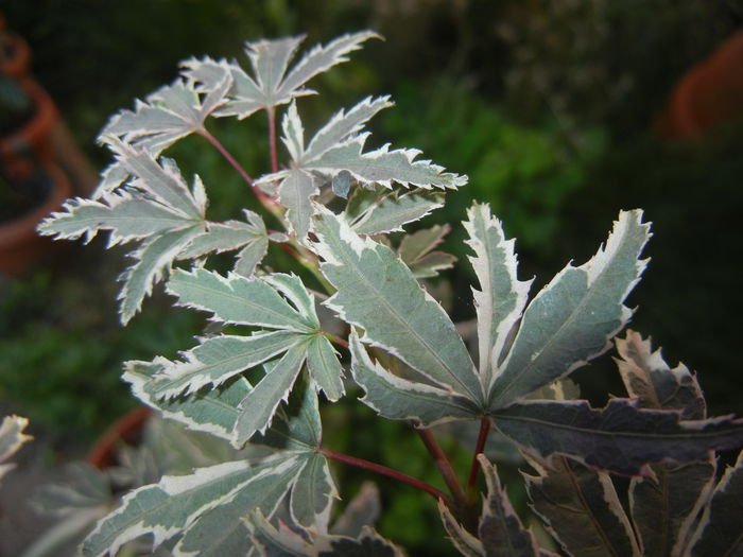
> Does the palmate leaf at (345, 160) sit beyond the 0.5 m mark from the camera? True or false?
false
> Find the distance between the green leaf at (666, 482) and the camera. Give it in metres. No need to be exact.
I'd estimate 0.19 m.
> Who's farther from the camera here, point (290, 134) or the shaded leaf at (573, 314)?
Point (290, 134) is further away.
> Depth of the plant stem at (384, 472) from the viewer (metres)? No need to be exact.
The camera is 0.19 m from the plant stem at (384, 472).
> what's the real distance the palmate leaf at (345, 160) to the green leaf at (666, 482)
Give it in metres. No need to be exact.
Roughly 0.11 m in a straight line.
